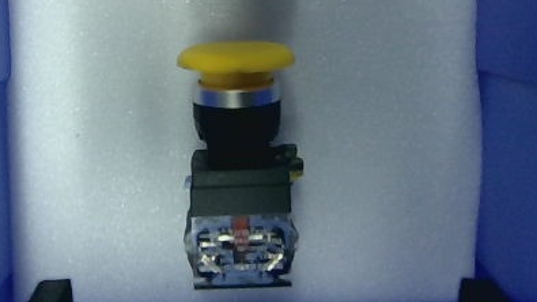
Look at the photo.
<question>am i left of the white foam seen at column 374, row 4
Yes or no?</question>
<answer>yes</answer>
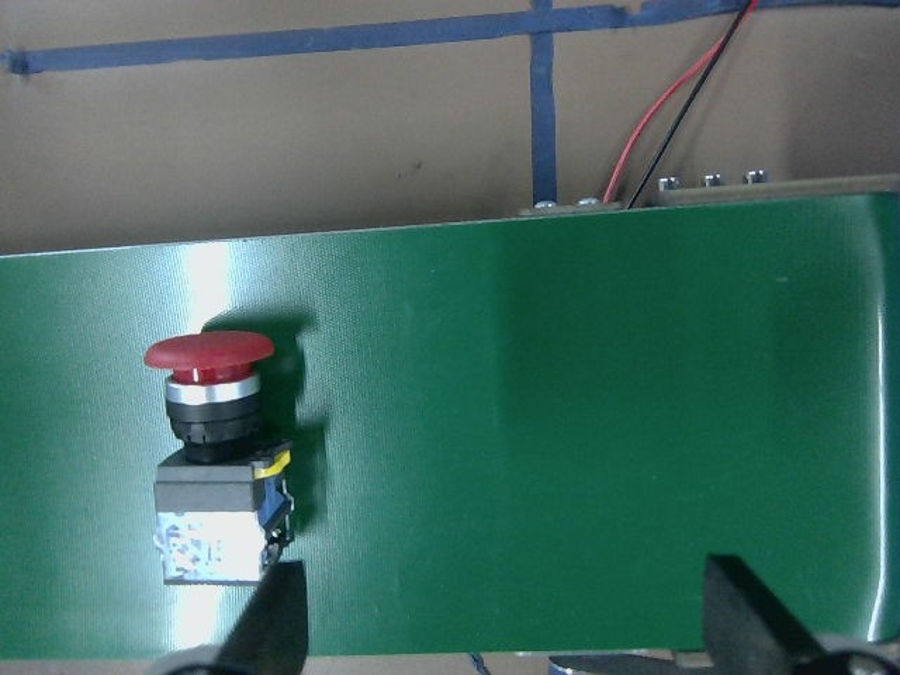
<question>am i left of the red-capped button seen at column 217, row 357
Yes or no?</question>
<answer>no</answer>
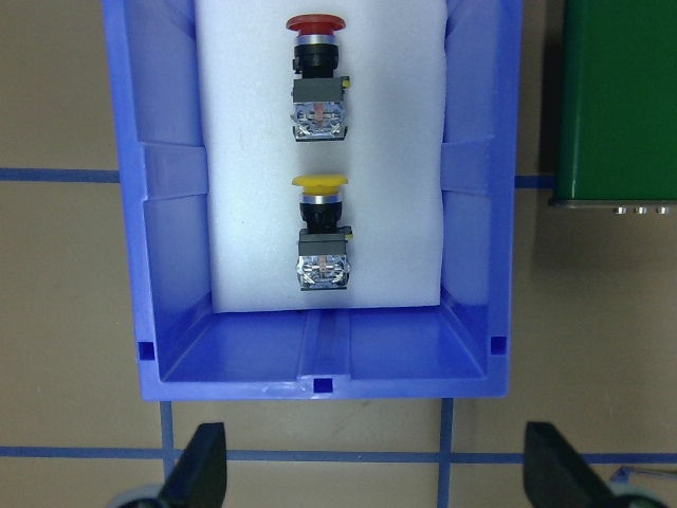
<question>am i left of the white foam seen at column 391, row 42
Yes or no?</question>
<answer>yes</answer>
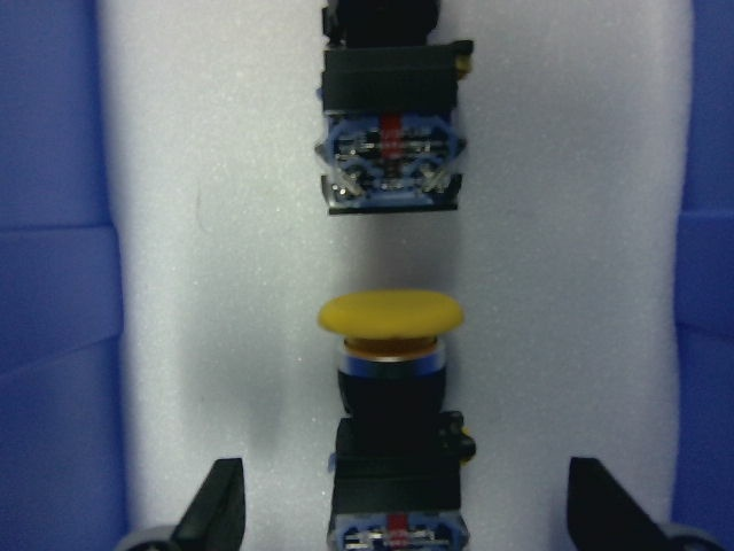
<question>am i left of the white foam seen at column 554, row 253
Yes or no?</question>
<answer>yes</answer>
